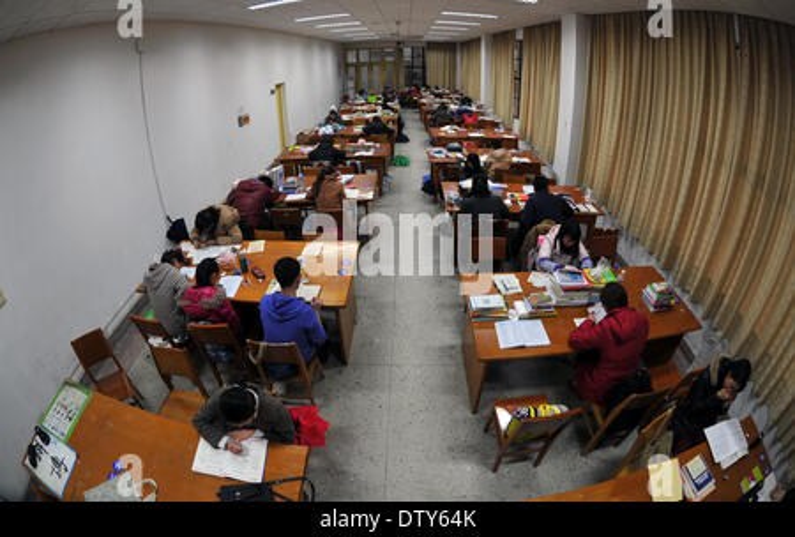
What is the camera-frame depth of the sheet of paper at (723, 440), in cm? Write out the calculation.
Edge pixels: (719, 421), (734, 462)
Physical size across the view ≈ 25.5 cm
Size in pixels = √((734 - 719)² + (462 - 421)²) = 44 px
Focal length ≈ 390 px
Depth = focal length · physical size / size in pixels = 390 · 25.5 / 44 = 226.0 cm
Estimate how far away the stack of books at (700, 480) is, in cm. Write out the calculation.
Edge pixels: (698, 454), (698, 501)
Physical size across the view ≈ 25.7 cm
Size in pixels = 501 - 454 = 47 px
Depth = focal length · physical size / size in pixels = 390 · 25.7 / 47 = 213.3 cm
